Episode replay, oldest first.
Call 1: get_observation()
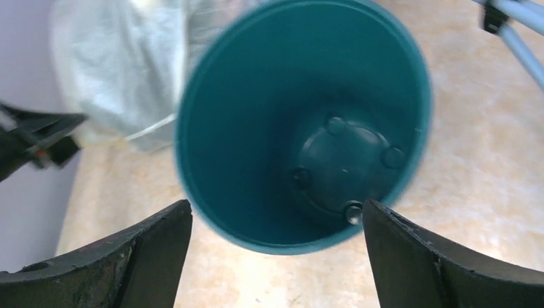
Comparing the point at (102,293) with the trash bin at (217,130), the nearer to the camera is the point at (102,293).
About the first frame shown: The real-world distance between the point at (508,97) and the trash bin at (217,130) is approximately 16.6 inches.
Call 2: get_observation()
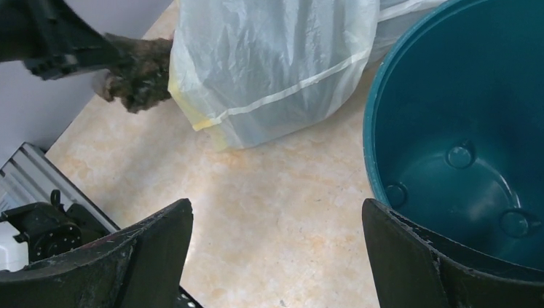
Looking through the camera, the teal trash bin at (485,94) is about 13.1 inches away.
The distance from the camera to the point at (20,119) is 25.4 inches.
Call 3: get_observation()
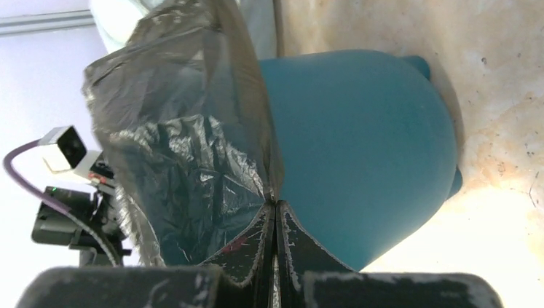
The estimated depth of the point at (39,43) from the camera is 31.5 inches.
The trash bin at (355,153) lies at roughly 8.0 inches from the camera.
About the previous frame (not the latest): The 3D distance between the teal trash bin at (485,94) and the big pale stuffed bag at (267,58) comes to 9.9 inches.
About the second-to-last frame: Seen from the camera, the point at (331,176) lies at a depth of 19.2 inches.
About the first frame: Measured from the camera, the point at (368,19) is 11.1 inches away.
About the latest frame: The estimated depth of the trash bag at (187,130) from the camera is 6.0 inches.
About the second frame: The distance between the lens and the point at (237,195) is 20.3 inches.
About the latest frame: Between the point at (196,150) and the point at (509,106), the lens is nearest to the point at (196,150).
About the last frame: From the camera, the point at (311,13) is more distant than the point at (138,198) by 10.9 inches.
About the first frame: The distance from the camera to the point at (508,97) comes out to 17.6 inches.
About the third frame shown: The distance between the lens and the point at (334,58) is 10.0 inches.
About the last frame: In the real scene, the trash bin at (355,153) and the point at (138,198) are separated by 5.1 inches, point to point.
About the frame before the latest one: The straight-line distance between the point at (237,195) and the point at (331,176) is 6.1 inches.
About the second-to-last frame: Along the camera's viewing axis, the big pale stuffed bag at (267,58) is 15.2 inches out.
